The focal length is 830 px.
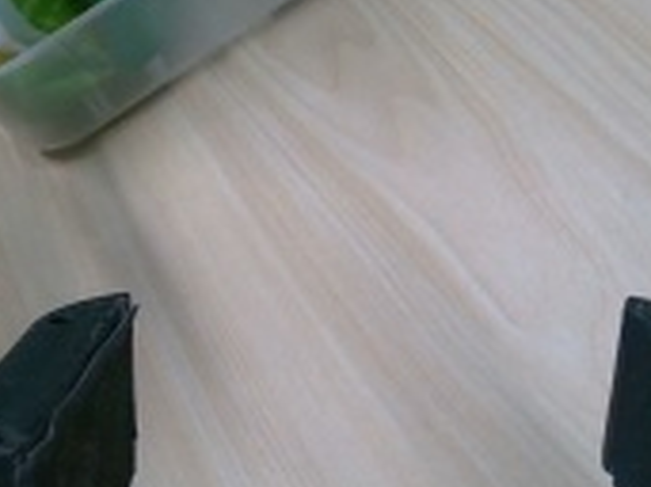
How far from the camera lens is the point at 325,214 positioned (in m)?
0.264

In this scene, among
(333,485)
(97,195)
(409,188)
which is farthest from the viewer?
(97,195)

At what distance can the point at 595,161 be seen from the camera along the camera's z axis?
0.247 m

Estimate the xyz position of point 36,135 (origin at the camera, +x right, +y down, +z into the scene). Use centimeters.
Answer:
(-10.4, -3.9, 29.5)

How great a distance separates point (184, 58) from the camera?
30.5 cm

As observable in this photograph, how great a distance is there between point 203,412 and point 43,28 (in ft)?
0.446

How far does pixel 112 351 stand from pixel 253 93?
8.85 inches

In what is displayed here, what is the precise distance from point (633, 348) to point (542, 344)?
126mm

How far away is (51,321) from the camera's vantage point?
0.301 feet

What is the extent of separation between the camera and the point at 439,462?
0.688 feet

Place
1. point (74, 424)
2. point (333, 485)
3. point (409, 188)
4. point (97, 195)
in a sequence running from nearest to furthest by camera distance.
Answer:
point (74, 424) → point (333, 485) → point (409, 188) → point (97, 195)

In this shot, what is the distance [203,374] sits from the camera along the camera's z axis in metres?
0.243

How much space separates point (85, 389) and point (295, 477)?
0.147m

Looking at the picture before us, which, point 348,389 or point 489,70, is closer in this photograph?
point 348,389

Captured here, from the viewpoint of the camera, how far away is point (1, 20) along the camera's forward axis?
0.258m

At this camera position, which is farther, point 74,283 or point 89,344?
point 74,283

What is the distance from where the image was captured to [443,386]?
0.221 metres

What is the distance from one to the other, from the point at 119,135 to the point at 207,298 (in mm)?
88

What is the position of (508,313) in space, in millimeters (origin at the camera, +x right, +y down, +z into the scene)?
(50, 19, 227)

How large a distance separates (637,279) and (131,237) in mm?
160

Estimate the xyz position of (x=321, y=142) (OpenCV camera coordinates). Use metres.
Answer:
(-0.002, -0.034, 0.281)

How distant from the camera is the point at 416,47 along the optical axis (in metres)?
0.293

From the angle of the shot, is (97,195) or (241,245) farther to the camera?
(97,195)
